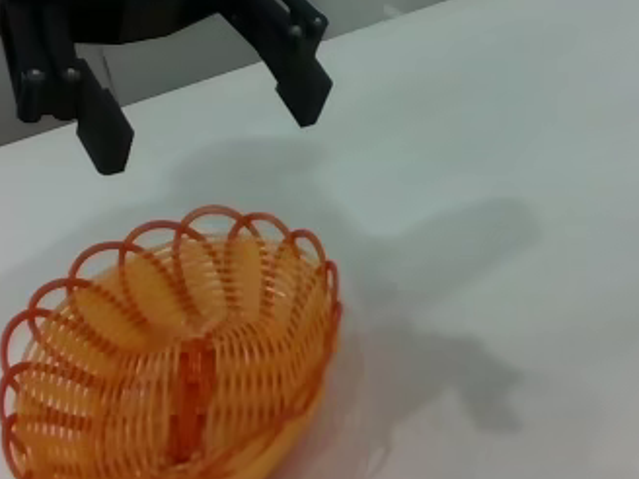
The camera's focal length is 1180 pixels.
How far are the basket @ (x=172, y=370) and the spot at (x=528, y=257) from each other in metres? Number only.
=> 0.194
is the basket @ (x=172, y=370) closer than 0.8 m to the camera
=> yep
The spot at (x=538, y=53) is how far from the camera in metres? Number only.
=> 0.775
